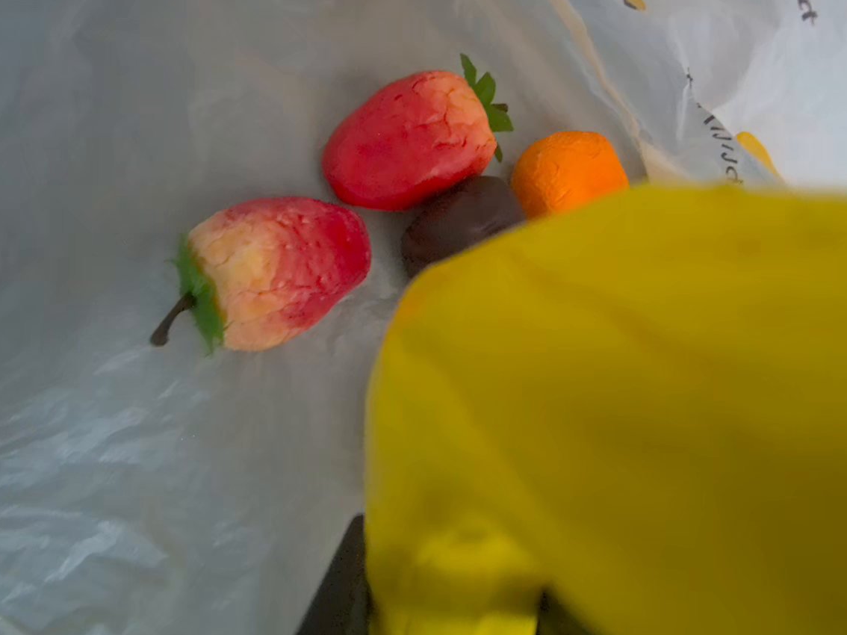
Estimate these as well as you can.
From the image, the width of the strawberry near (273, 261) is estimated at 7 centimeters.
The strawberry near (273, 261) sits 17 centimeters from the camera.
